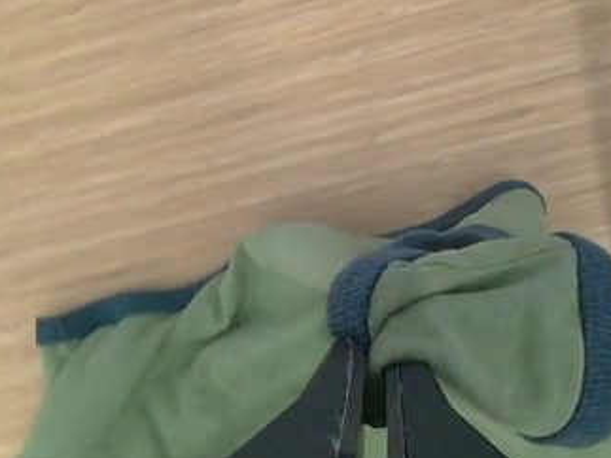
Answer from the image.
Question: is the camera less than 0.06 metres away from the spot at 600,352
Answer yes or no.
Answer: No.

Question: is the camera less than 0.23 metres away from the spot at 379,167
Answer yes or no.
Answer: No.

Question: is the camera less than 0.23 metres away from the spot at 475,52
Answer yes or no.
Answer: No.

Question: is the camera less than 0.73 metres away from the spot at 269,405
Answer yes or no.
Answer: Yes.

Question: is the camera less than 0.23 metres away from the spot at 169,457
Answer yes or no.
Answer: No.

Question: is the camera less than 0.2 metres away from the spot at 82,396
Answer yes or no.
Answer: No.

